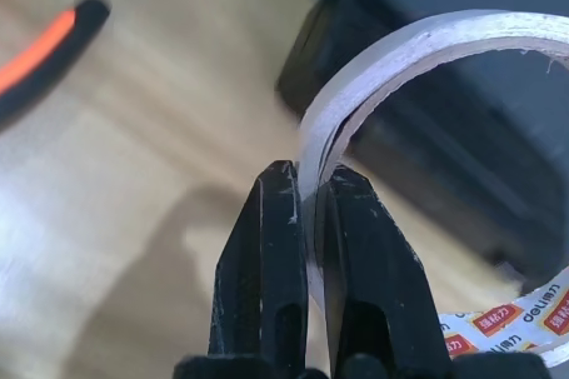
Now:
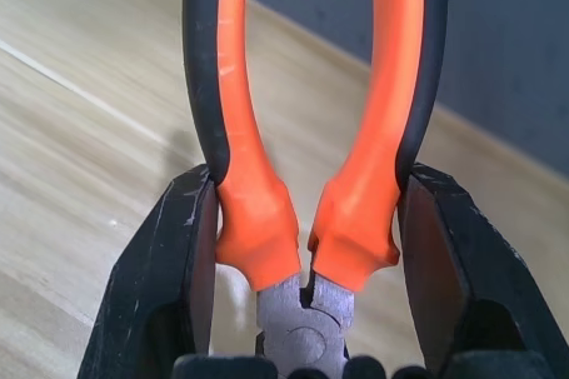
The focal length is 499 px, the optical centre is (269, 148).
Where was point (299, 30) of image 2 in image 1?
out of view
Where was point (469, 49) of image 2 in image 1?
out of view
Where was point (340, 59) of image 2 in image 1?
out of view
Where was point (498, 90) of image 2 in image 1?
out of view
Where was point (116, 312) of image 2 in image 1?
on the gripper
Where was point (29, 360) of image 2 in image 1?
out of view
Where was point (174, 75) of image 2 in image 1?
out of view
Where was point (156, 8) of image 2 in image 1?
out of view
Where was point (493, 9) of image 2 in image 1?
out of view
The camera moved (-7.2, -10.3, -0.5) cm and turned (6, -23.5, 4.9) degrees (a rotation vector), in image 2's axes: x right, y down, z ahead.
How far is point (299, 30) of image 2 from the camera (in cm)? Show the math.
In image 1: out of view, so can't triangulate
Estimated depth ≈ 26.0 cm
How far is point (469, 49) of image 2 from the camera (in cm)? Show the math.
In image 1: out of view, so can't triangulate
Estimated depth ≈ 22.0 cm
